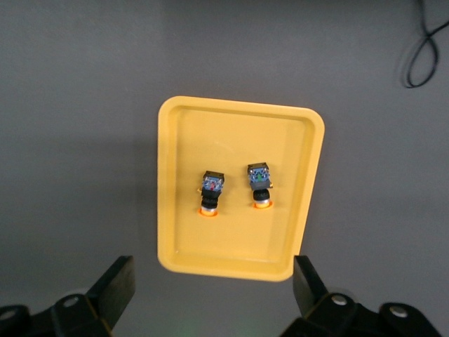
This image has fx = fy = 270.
Prompt: Test: the tray at (x=231, y=133) width greater than 54 cm? True or false?
Response: false

